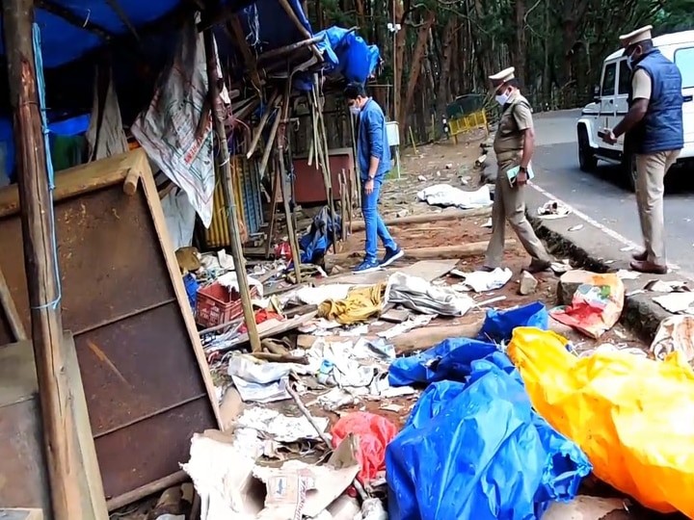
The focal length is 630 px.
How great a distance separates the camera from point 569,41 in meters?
25.2

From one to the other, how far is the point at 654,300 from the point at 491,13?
22.4m

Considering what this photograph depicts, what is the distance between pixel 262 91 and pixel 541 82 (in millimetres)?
23185

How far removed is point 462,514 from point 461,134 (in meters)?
18.7

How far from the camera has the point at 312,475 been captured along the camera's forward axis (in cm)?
301

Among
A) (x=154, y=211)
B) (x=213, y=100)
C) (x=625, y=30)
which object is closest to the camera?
(x=154, y=211)

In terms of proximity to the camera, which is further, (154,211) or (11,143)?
(11,143)

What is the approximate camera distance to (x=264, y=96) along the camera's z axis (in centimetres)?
771

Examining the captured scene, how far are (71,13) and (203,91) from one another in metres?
1.06

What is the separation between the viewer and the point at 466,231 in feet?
30.0

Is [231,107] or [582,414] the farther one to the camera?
[231,107]

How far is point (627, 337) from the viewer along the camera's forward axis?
15.9ft

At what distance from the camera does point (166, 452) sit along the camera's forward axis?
3547mm

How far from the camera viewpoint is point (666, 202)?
842 centimetres

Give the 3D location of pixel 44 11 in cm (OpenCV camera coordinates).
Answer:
(-163, -134, 339)

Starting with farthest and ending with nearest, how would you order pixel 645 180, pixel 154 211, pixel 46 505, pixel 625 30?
pixel 625 30 → pixel 645 180 → pixel 154 211 → pixel 46 505

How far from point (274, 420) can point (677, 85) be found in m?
4.35

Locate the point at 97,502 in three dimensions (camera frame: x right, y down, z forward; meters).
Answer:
(-1.03, 1.00, 2.61)

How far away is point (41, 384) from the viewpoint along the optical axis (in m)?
2.22

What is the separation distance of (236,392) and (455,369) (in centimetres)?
153

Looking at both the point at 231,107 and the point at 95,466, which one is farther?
the point at 231,107

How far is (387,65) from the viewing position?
1883 cm

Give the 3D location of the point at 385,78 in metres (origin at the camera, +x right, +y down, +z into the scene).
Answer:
(1.13, -5.39, 18.69)
